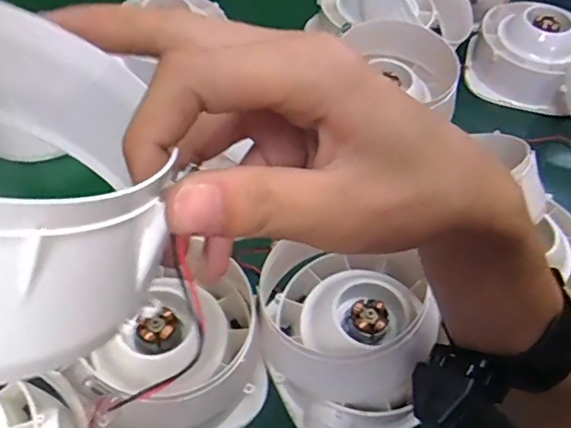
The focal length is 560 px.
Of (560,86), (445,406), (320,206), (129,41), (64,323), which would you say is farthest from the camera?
(560,86)

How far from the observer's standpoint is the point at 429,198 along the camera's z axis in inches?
7.07

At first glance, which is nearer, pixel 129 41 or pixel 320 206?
pixel 320 206

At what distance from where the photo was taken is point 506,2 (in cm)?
66.2

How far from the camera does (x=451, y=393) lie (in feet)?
0.933

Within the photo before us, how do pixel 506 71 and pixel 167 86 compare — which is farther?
pixel 506 71

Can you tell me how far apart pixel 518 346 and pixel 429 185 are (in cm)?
14.8

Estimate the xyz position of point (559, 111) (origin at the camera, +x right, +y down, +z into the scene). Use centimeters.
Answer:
(29.4, -11.0, 60.8)

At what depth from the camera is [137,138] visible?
160 mm

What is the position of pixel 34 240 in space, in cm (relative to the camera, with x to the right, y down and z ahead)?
(-5.5, 0.6, 12.2)

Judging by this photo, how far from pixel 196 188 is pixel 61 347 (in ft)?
0.177

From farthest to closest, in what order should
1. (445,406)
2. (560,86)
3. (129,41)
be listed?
(560,86), (445,406), (129,41)

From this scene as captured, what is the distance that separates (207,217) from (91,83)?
89mm

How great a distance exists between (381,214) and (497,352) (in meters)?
0.164

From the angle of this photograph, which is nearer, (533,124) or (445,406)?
(445,406)

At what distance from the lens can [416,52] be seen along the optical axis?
55.9 cm

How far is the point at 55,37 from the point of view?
0.199 m

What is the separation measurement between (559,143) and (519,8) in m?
0.168

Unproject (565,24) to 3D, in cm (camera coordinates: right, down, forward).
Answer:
(30.0, -20.3, 61.0)

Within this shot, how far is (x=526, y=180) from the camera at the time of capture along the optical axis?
18.09 inches

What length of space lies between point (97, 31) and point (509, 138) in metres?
0.373

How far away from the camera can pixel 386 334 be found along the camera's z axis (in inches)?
15.26

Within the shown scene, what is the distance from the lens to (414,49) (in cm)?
55.6
